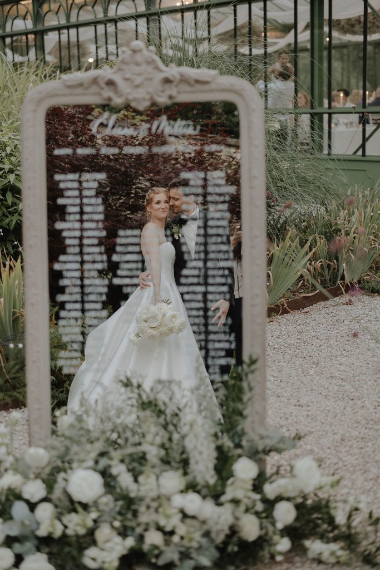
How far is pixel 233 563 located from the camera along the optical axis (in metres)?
2.19

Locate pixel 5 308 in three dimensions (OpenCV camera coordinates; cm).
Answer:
(-104, 13, 392)

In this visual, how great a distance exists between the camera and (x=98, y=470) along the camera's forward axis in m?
2.26

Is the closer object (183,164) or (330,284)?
(183,164)

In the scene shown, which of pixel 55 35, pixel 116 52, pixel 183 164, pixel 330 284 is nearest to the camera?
pixel 183 164

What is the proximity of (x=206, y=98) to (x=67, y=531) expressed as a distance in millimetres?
1519

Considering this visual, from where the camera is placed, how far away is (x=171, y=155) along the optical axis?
2.63 meters

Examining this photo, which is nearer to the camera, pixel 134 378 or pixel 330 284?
pixel 134 378

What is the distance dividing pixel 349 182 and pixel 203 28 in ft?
8.23

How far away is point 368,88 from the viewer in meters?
12.4

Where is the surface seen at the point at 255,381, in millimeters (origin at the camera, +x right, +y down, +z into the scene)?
(239, 349, 2531)

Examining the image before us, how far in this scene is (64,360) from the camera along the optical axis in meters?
2.81

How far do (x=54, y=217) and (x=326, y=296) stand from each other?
3.82 meters

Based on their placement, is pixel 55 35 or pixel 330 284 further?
pixel 55 35

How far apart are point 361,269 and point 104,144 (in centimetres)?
403

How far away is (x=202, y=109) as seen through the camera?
2.56 metres

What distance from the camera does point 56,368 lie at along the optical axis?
9.59 feet

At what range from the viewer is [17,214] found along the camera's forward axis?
567 cm

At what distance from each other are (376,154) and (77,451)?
807 centimetres

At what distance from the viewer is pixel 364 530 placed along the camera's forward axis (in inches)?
92.7

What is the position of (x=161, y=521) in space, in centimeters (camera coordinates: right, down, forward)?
(-8, 70, 206)

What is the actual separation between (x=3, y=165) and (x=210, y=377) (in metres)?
3.53

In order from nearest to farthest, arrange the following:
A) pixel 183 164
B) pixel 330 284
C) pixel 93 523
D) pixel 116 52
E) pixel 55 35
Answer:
pixel 93 523, pixel 183 164, pixel 330 284, pixel 116 52, pixel 55 35
